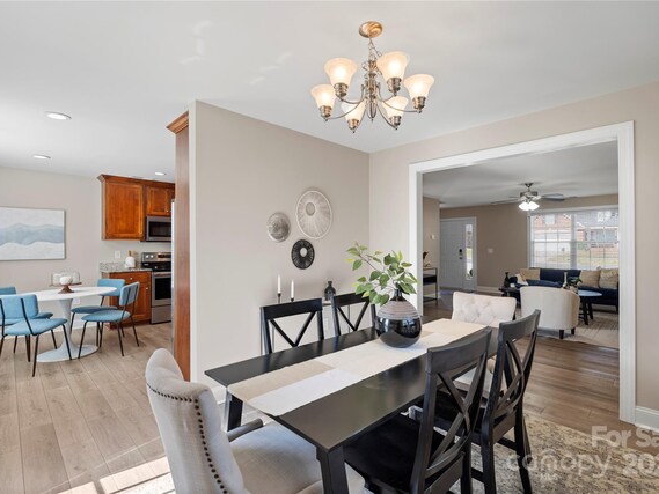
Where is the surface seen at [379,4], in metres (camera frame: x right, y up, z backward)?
(0.24, 1.16, -1.58)

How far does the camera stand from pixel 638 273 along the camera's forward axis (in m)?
2.34

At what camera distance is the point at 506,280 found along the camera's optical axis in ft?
21.1

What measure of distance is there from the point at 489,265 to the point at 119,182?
8.73m

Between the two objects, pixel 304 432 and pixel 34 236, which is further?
pixel 34 236

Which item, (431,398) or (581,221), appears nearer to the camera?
(431,398)

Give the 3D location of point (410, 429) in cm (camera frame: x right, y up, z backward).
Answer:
(38, -84, -153)

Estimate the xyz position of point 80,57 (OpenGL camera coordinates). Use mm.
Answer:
(-1501, 1148, -2071)

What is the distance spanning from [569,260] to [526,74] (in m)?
7.32

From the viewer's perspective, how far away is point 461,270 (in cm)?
959

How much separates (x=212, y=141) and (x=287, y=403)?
7.34ft

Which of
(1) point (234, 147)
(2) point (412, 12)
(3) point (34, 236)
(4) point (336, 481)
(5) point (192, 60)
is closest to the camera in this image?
(4) point (336, 481)

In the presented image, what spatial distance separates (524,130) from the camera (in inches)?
115

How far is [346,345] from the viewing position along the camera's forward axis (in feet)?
6.64

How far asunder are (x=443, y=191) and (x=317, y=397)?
6.17 meters

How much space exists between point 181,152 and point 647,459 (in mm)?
4059

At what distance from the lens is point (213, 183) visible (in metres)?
2.77

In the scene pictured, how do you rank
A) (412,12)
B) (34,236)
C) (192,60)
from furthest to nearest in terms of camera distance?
(34,236) > (192,60) > (412,12)

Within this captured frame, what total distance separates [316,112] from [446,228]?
8.06 metres

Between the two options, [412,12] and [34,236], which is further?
[34,236]

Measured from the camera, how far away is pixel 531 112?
9.38 feet

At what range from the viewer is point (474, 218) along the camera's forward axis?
9432mm

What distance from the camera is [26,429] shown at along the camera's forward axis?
2.45m
